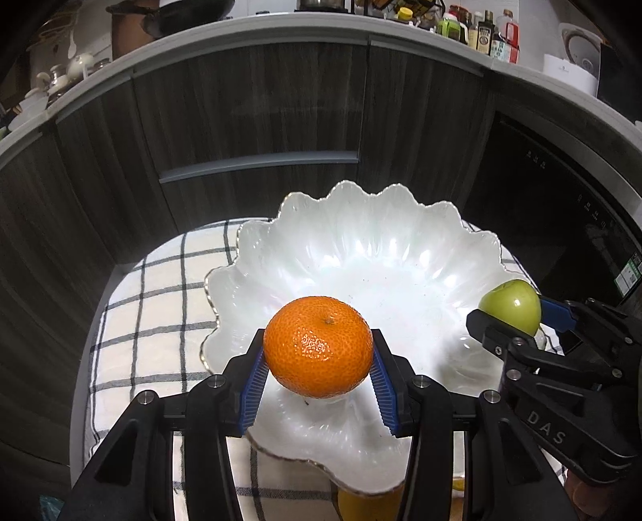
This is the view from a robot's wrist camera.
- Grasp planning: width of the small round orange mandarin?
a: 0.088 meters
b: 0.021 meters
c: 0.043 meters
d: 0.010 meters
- c
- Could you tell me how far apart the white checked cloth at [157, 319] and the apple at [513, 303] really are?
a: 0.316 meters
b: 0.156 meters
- a
